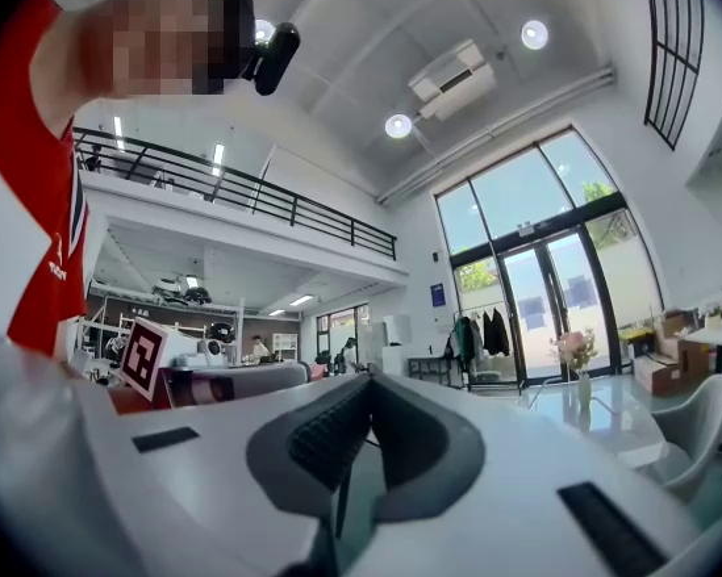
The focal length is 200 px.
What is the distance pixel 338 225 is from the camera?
4117 millimetres

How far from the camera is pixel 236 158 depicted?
4.091 metres

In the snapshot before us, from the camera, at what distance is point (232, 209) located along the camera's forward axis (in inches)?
96.11

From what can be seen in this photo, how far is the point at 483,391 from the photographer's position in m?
2.975

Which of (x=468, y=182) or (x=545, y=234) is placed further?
(x=468, y=182)

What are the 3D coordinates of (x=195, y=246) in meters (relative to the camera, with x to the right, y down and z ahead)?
(-2.790, -0.653, 2.778)

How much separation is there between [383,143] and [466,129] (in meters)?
2.065

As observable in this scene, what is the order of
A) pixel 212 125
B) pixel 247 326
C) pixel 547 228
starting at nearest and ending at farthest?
1. pixel 547 228
2. pixel 212 125
3. pixel 247 326

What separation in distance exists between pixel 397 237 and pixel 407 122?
2.626m

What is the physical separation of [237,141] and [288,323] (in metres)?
6.141

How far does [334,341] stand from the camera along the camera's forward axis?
21.607 ft

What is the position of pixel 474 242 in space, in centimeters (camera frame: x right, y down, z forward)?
(228.9, -91.5, 357.9)

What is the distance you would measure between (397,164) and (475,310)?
14.370ft

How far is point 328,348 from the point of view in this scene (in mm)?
6785

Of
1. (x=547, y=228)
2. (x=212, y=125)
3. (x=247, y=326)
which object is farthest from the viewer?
(x=247, y=326)

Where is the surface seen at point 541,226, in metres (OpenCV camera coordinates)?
(3.106, -1.026, 2.554)

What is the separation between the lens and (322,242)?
327.3 centimetres

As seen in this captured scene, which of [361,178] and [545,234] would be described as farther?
[361,178]

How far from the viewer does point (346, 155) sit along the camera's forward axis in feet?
14.709

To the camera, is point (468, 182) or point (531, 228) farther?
point (468, 182)

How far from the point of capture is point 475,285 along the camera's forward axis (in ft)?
11.399

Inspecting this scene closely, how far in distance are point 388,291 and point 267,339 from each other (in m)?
4.796

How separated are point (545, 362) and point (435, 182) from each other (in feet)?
14.043
